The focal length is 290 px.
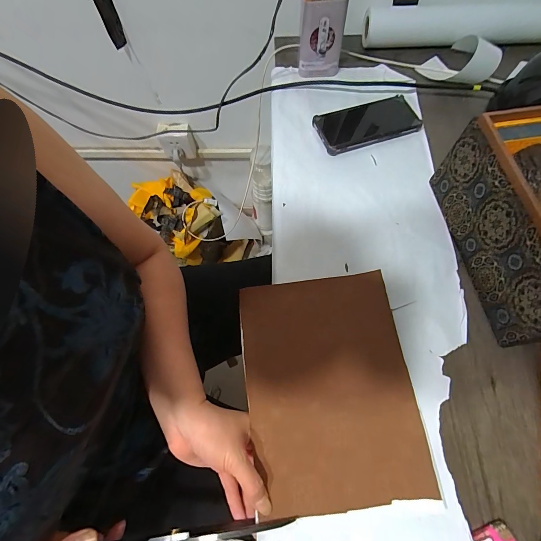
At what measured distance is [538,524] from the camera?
11.18 inches

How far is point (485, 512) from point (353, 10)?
32.13 inches

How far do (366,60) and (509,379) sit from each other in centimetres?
58.5

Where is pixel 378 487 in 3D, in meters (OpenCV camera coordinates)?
(0.113, 0.227, 0.301)

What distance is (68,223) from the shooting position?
240mm

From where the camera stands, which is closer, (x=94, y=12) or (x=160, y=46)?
(x=94, y=12)

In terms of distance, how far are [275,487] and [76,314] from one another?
256 millimetres

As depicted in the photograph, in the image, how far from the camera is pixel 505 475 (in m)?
0.30

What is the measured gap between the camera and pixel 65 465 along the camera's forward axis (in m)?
0.23

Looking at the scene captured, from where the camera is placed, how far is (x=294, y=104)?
1.743ft

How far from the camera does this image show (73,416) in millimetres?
236

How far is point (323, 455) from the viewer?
314 millimetres

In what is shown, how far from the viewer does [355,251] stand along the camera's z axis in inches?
16.06

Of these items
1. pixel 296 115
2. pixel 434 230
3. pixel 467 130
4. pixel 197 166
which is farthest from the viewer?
pixel 197 166

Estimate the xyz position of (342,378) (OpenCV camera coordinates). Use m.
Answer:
(0.085, 0.128, 0.345)

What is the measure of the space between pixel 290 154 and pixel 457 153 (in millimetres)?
240

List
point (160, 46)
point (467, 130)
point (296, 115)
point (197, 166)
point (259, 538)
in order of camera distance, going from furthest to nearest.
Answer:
point (197, 166) > point (160, 46) > point (296, 115) > point (467, 130) > point (259, 538)

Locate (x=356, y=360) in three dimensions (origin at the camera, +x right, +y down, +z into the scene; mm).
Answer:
(104, 109, 353)

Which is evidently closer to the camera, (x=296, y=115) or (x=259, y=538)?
(x=259, y=538)

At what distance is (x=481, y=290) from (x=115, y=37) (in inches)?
31.62

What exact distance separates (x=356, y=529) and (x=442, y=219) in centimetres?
39.3

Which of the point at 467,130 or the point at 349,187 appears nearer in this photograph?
the point at 467,130

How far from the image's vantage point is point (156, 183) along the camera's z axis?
93.0cm
